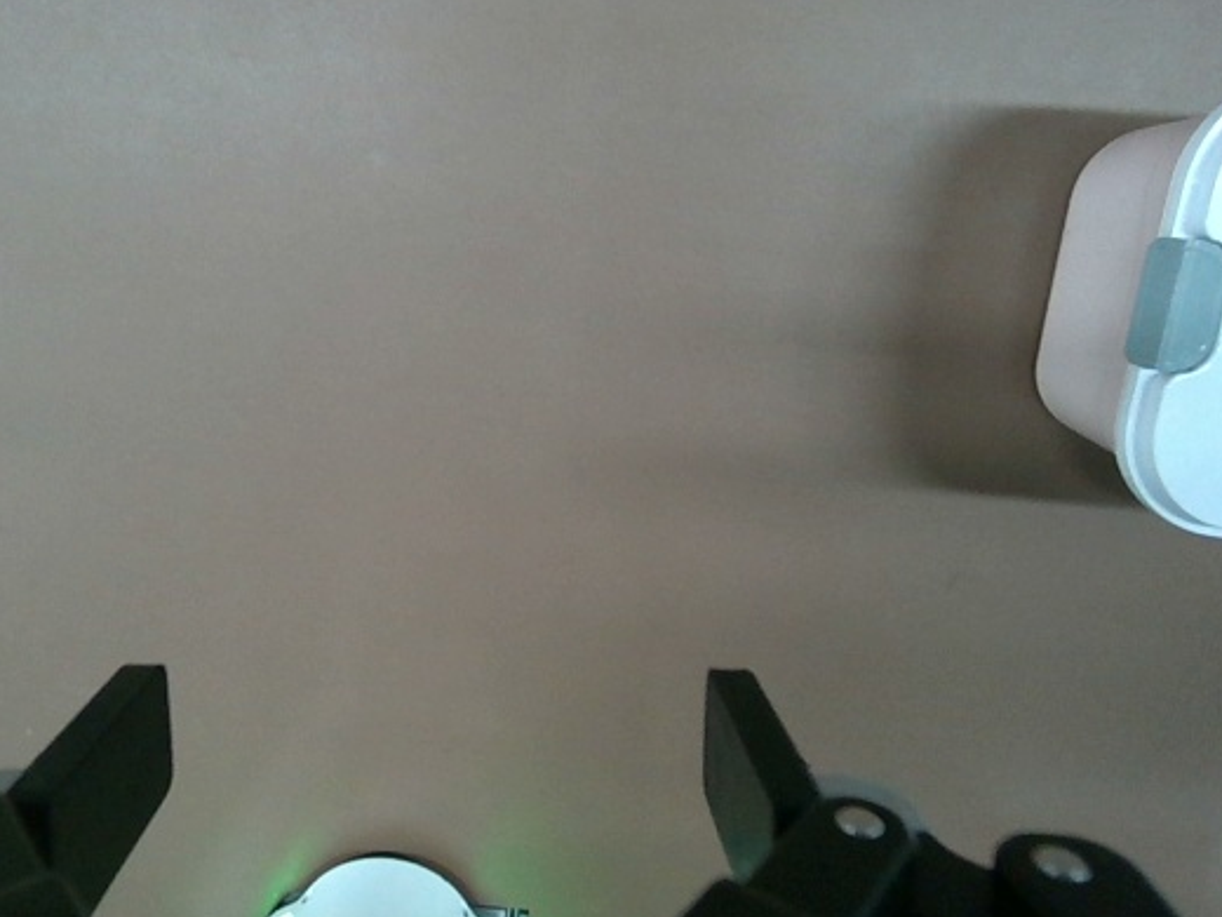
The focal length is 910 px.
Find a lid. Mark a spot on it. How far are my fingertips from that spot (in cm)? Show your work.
Where the fingertips would meet: at (436, 719), depth: about 16.4 cm
Lid: at (1178, 417), depth: about 45.5 cm
Forward = object depth - fingertip depth = 45.5 - 16.4 = 29.1 cm
Right of the fingertips: about 35.6 cm
Down from the fingertips: about -4.1 cm
Total distance = sqrt(forward^2 + right^2 + down^2) = sqrt(29.1^2 + 35.6^2 + (-4.1)^2) = 46.2 cm
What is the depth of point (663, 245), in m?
0.60
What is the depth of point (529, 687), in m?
0.67
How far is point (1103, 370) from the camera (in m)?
0.50
